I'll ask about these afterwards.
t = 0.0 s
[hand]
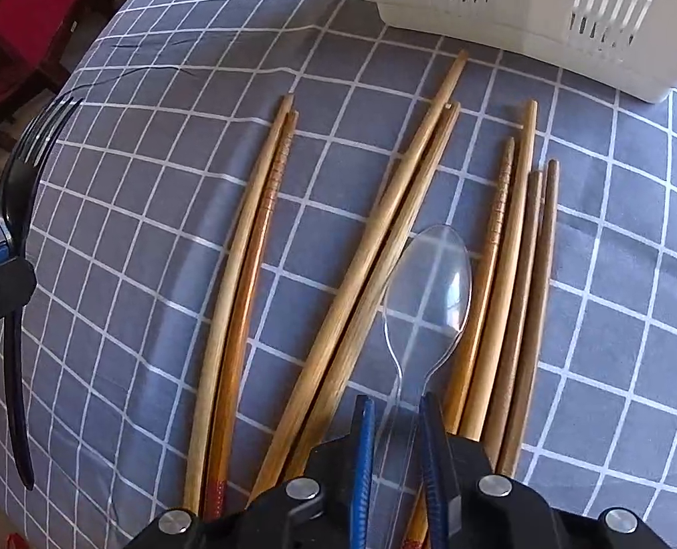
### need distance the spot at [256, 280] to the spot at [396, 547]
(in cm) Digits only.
10.8

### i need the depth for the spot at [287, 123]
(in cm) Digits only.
16.0

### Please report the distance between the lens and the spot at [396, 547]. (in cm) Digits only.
11.9

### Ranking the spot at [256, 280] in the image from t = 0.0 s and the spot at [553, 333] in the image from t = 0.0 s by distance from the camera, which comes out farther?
spot at [256, 280] in the image from t = 0.0 s

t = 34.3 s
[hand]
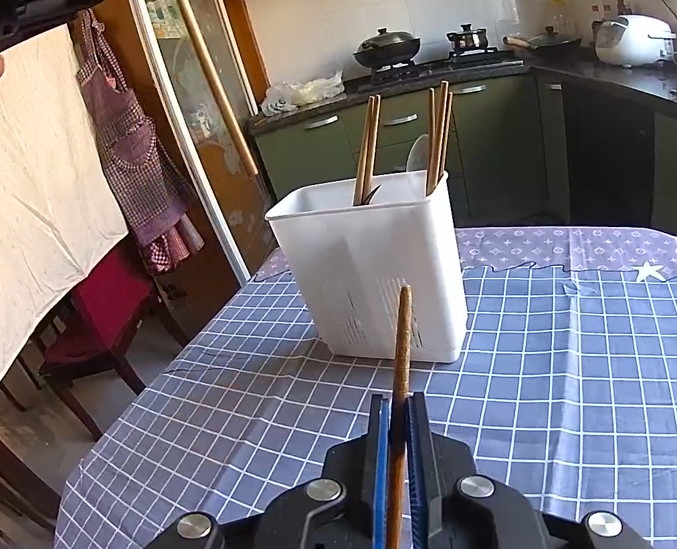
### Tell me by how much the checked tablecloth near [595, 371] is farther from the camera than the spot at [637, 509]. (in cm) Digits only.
10.6

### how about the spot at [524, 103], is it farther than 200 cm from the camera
No.

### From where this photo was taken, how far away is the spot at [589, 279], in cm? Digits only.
37.5

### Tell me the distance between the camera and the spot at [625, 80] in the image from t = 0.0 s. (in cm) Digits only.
12.2

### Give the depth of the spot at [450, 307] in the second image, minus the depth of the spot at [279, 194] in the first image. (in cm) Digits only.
15.7

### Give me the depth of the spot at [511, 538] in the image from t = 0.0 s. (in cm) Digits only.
5.6

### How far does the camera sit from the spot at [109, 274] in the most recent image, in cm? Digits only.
131.8

